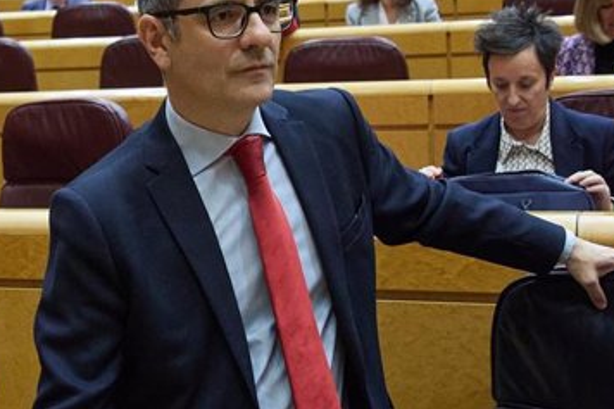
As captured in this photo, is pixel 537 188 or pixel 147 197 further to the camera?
pixel 537 188

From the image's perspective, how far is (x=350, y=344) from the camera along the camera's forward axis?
104 centimetres

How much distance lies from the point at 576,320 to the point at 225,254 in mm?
345

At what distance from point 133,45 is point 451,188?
245 cm

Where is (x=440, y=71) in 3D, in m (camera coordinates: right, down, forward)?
(0.40, -0.40, 3.61)

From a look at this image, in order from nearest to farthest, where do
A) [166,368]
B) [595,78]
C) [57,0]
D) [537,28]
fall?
1. [166,368]
2. [537,28]
3. [595,78]
4. [57,0]

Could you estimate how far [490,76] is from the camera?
2.07 m

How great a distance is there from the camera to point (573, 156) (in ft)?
6.58

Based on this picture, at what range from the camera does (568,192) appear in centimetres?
162

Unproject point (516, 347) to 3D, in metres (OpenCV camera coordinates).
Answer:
(0.20, 0.14, 1.15)

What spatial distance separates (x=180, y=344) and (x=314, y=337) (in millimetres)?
115

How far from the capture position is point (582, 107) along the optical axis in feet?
7.04

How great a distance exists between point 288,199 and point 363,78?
2042mm

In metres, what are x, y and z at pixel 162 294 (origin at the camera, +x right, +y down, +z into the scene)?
(-0.12, 0.07, 0.98)

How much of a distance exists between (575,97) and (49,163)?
110 centimetres

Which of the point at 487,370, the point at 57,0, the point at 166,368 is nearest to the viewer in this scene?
the point at 166,368

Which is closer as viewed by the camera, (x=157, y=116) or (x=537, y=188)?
(x=157, y=116)

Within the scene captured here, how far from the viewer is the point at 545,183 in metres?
1.65

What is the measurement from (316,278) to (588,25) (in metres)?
1.90

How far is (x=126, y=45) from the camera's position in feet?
11.5

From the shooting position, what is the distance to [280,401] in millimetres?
1021

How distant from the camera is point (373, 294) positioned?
3.63ft

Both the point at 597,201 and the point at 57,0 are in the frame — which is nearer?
the point at 597,201
